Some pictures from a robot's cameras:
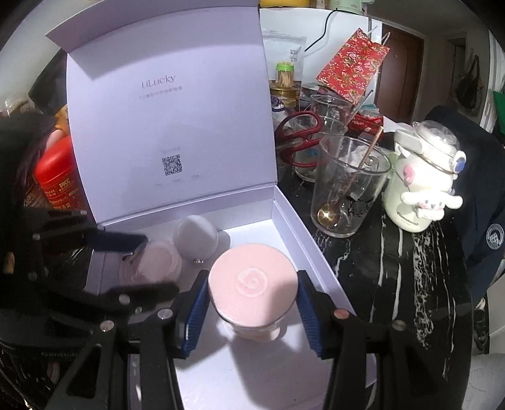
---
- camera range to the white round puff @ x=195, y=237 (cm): 20.1
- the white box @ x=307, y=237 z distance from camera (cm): 18.6
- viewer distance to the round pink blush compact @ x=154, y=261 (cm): 14.6
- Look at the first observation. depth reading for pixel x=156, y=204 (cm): 20.6
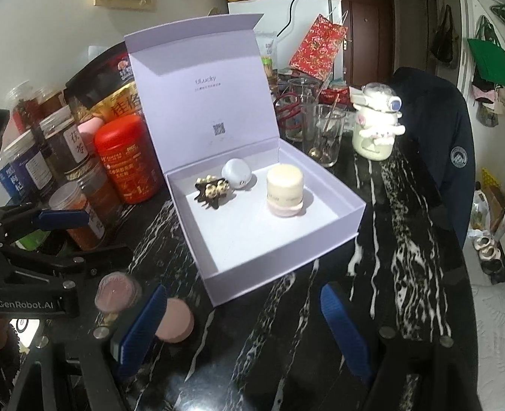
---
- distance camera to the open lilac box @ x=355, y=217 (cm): 28.1
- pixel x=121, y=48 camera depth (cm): 28.8
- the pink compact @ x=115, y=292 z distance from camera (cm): 22.3
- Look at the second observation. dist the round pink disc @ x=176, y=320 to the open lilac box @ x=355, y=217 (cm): 25.0
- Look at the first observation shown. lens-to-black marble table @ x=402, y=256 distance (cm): 22.0
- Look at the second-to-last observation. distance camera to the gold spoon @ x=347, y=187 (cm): 19.4
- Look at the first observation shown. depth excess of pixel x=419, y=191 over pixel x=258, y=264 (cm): 8.6
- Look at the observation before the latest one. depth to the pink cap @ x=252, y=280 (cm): 10.2
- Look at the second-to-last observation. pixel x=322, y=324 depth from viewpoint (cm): 6.8
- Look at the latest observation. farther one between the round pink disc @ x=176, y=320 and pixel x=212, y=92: pixel x=212, y=92
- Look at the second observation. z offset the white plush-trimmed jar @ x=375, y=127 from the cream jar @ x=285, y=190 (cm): 8.4
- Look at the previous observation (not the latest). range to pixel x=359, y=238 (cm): 24.8
